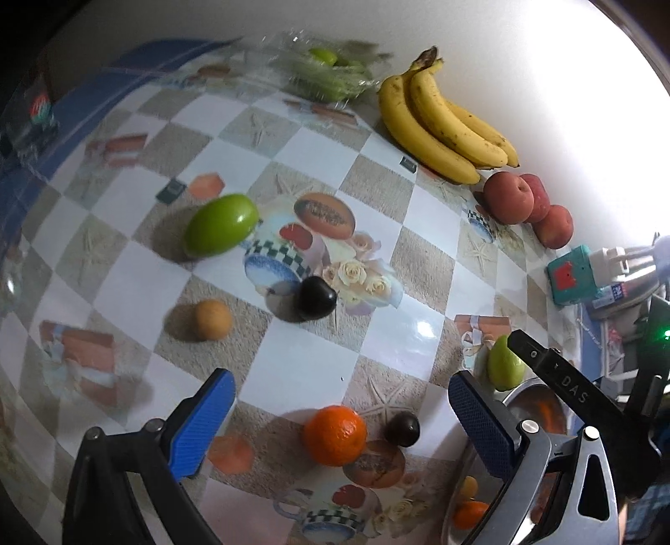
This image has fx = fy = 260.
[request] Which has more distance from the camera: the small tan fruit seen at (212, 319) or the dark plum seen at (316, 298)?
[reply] dark plum
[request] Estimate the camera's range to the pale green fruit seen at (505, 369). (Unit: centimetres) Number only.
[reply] 19.4
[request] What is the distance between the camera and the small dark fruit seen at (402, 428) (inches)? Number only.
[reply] 6.4
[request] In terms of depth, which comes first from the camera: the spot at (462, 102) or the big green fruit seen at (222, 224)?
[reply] big green fruit seen at (222, 224)
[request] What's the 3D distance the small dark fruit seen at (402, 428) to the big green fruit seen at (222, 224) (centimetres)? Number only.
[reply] 18.3
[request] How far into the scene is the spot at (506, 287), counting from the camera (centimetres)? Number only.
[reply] 26.3
